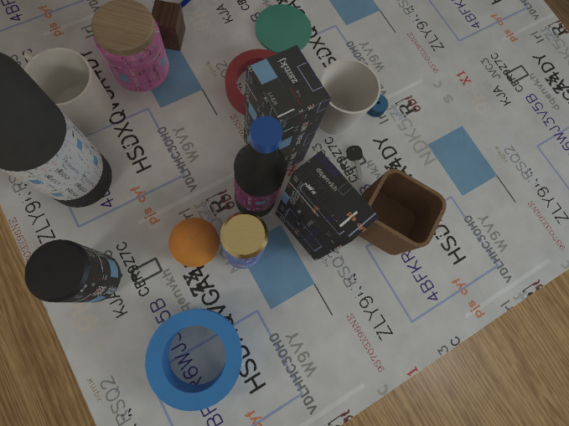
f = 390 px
Query: What's the depth to the box located at x=323, y=207?
Result: approximately 384 mm
Query: Estimate depth: the point at x=194, y=387.
Result: approximately 486 mm
Query: Depth of the key located at x=355, y=158 from the viewer?
Result: approximately 600 mm
Query: what depth is the coaster located at x=282, y=28 at
Result: approximately 637 mm
